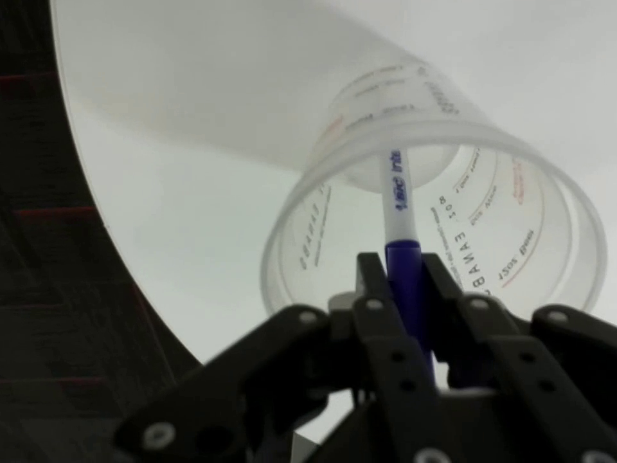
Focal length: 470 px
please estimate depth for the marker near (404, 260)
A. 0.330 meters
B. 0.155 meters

B.

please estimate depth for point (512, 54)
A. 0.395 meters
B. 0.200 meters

B.

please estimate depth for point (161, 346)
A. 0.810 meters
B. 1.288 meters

B.

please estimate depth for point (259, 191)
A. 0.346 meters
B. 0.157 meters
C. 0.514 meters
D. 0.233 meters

D.

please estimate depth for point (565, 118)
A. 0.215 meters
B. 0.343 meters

A.

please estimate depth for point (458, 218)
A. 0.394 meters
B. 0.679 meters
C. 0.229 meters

C.

